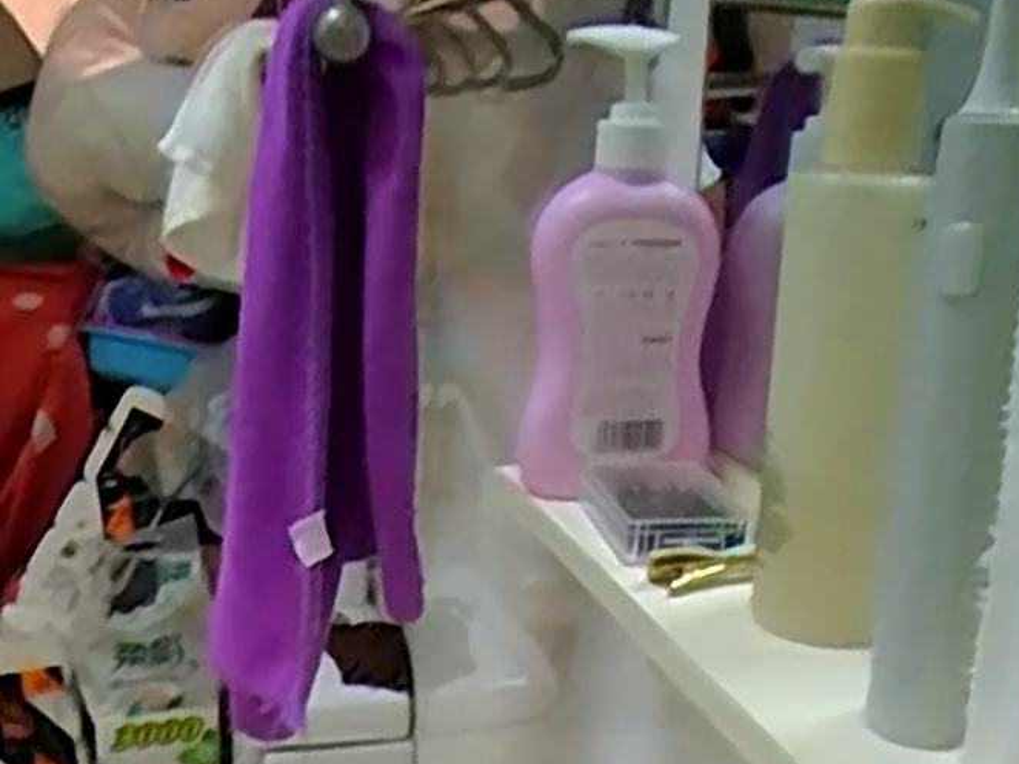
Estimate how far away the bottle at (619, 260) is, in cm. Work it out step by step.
Opposite edges: (601, 24), (574, 499)
Real size ~ 20.2 cm
Apparent size = sqrt((601 - 574)**2 + (499 - 24)**2) = 476 px
Focal length ~ 1190 px
Distance from the camera = focal length * real size / apparent size = 1190 * 20.2 / 476 = 50.5 cm
